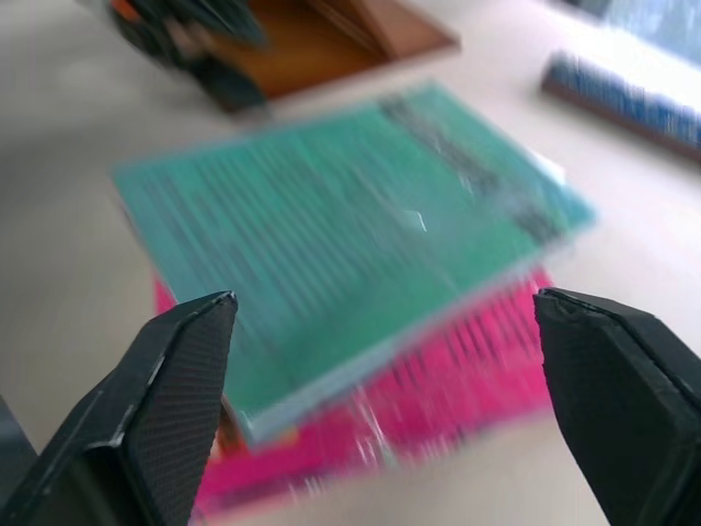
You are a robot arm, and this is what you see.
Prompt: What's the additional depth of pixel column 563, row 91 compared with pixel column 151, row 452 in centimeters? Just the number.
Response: 37.5

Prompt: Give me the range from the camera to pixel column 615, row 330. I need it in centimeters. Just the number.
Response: 7.2

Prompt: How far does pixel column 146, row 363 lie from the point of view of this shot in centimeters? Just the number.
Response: 6.6

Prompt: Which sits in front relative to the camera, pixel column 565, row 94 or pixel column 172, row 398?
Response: pixel column 172, row 398

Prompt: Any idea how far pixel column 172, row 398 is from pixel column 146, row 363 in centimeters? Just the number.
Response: 0.7

